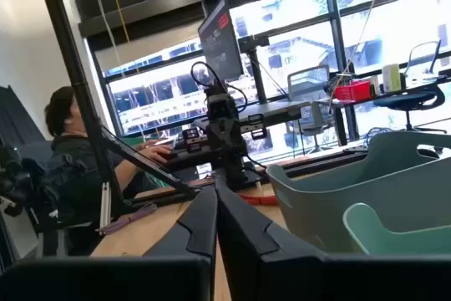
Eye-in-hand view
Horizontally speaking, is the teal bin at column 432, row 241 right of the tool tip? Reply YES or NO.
YES.
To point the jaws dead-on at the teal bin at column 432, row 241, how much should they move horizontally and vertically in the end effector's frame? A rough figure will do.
Right 24 centimetres, down 14 centimetres.
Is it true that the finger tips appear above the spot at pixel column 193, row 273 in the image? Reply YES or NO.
YES.
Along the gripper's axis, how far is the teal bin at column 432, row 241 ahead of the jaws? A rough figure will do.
14 centimetres.
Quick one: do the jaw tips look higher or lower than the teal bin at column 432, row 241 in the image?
Higher.
